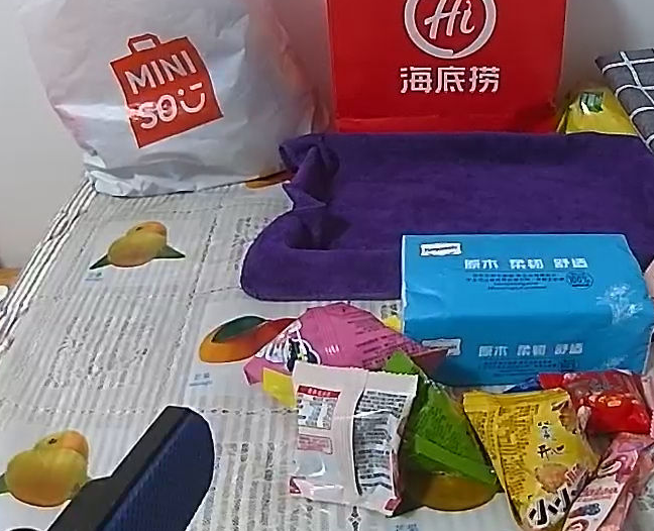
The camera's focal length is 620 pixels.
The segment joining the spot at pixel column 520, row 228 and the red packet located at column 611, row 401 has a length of 21.6 centimetres.
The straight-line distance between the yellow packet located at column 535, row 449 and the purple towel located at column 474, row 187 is 33.6 centimetres.
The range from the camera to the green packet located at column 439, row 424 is 30.3 centimetres.
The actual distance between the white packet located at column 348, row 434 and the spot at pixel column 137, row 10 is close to 39.2 centimetres.
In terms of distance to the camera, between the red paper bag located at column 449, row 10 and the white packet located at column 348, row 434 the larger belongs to the red paper bag.
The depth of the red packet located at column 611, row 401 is 31.3 centimetres.
